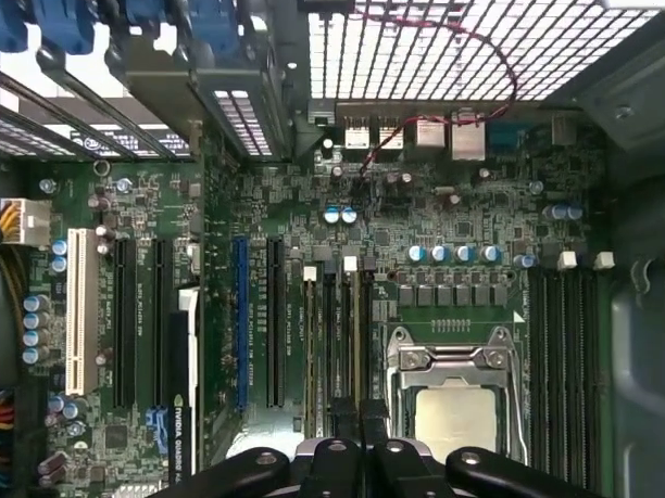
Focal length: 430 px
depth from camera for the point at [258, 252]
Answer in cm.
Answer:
23.6 centimeters
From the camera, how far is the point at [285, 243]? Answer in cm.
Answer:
23.6 centimeters
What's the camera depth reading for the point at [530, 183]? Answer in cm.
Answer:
24.1 centimeters
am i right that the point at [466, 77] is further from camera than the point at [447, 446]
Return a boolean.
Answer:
false
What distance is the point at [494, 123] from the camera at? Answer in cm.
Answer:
22.8 centimeters
